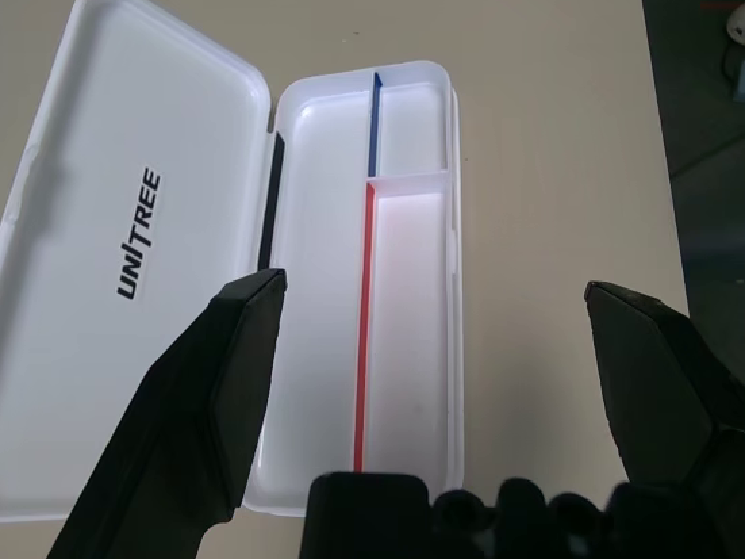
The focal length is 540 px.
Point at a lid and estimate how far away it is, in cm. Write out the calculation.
Pixel: (134, 211)
Edge pixels: (41, 517), (195, 32)
Size in the image = √((195 - 41)² + (517 - 32)²) = 509 px
Real size ≈ 19.8 cm
Distance from the camera = focal length × real size / size in the image = 540 × 19.8 / 509 = 21.0 cm
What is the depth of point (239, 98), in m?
0.254
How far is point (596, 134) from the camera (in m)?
0.234
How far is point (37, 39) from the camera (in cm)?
34.8
